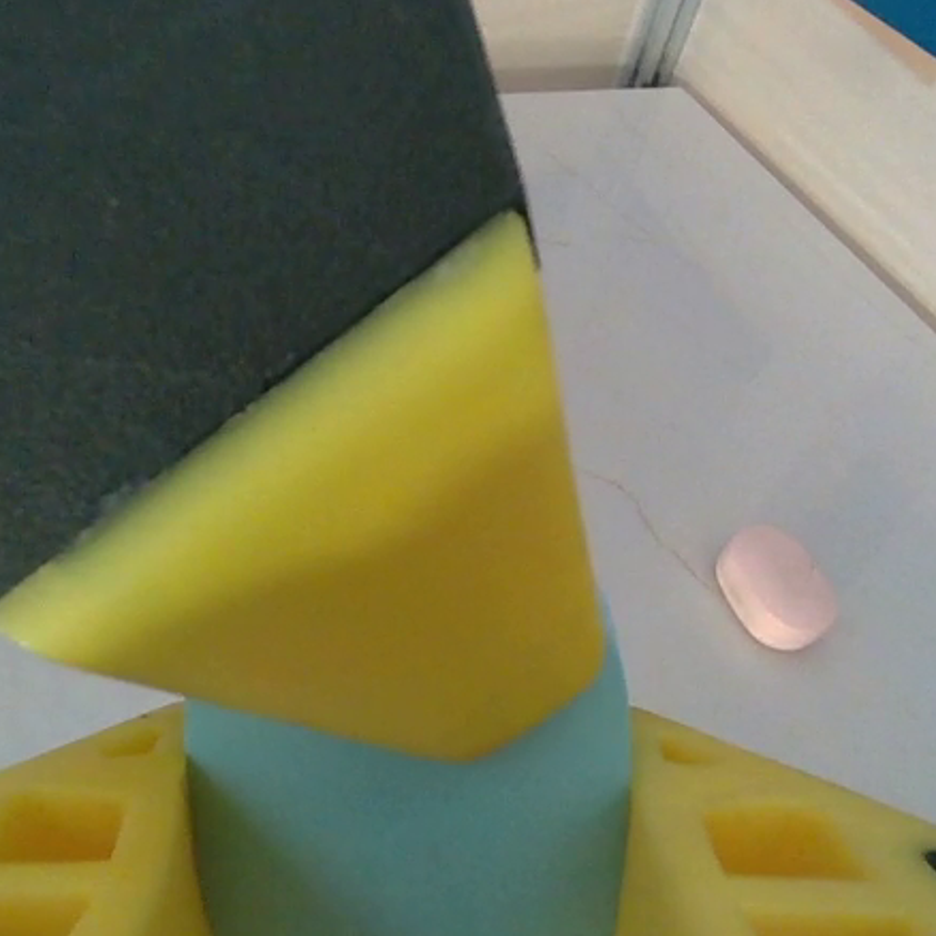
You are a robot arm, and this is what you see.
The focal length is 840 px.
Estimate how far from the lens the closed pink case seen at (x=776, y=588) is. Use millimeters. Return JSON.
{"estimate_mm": 385}
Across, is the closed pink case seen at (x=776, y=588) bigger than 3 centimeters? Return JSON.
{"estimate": true}
